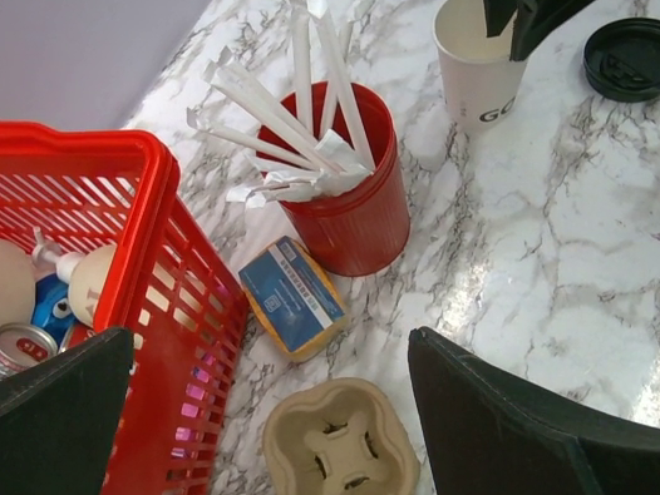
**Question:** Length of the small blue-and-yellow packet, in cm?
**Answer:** 11.0 cm

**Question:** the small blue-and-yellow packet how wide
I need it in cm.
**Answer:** 7.3 cm

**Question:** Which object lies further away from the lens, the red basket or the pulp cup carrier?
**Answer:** the pulp cup carrier

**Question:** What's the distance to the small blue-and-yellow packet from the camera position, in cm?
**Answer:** 45.6 cm

